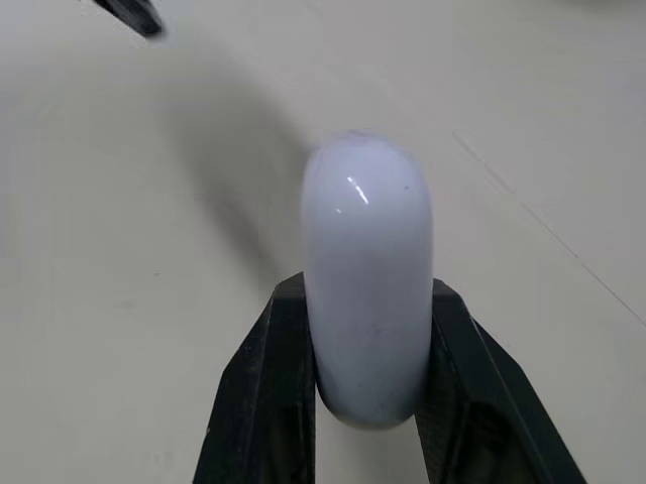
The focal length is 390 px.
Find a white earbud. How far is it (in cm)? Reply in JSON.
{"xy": [366, 224], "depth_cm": 5.9}
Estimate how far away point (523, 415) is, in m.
0.057
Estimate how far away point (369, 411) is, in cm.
6.4
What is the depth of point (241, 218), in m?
0.224
